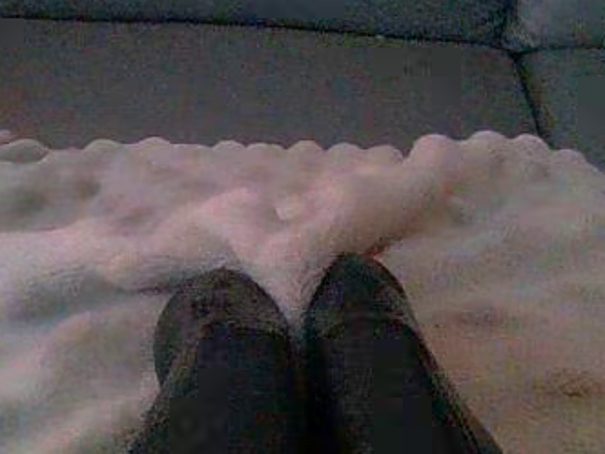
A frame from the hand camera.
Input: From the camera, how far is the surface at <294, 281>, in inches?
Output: 3.7in
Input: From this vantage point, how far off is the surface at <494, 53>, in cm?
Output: 68.1cm
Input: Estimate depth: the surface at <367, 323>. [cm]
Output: 7.7cm
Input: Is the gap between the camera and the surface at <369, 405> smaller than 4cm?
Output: Nope
